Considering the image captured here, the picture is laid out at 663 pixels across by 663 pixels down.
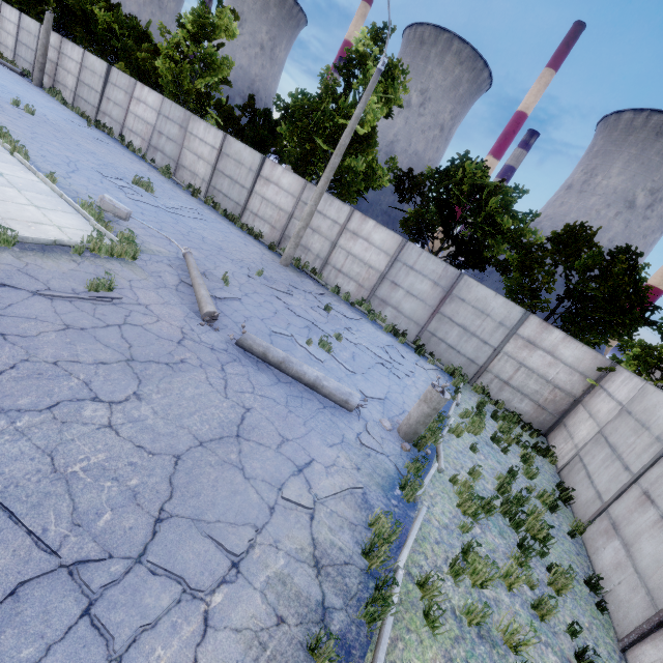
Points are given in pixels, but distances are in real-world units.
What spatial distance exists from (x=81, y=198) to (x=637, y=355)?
18.8 meters

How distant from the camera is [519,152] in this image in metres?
78.3

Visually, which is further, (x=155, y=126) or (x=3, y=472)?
(x=155, y=126)

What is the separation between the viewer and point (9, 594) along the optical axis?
259cm

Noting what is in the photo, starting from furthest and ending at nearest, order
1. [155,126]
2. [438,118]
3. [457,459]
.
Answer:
[438,118]
[155,126]
[457,459]

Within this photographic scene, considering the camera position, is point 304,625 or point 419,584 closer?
point 304,625

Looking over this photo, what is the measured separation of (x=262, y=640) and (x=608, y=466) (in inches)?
373

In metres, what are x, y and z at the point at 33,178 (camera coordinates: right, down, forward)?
(-8.63, -4.43, 9.61)

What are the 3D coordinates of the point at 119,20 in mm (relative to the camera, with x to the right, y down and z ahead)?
(-17804, -26162, 27859)

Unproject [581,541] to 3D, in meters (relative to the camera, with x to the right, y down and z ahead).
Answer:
(5.82, 4.88, 7.71)

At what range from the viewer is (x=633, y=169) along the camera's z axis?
61781 millimetres

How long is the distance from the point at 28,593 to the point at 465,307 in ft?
46.5

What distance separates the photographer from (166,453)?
14.1 feet

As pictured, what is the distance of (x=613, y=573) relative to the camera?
641 cm

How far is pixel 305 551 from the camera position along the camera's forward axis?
4.11m

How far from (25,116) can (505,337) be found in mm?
23205

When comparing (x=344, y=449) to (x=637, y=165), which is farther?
(x=637, y=165)

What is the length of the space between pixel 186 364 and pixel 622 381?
515 inches

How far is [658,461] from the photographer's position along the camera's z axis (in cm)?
712

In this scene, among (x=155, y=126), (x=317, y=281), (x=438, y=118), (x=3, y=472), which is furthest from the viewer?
(x=438, y=118)

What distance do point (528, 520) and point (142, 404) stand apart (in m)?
7.79

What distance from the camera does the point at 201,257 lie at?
11016mm

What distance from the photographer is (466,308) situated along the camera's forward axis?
45.5ft
